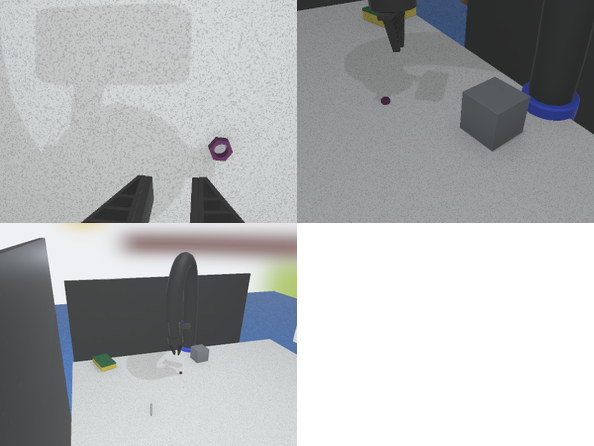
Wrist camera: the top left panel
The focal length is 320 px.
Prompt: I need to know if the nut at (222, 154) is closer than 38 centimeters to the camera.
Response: yes

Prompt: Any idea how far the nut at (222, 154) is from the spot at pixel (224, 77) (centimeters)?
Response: 4.8 centimeters

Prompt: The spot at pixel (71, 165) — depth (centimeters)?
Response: 20.1 centimeters

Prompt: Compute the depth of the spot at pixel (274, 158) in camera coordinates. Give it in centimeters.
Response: 19.1 centimeters

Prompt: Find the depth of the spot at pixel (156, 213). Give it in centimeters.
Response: 20.7 centimeters

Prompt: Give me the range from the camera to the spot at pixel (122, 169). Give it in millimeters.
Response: 199 millimeters

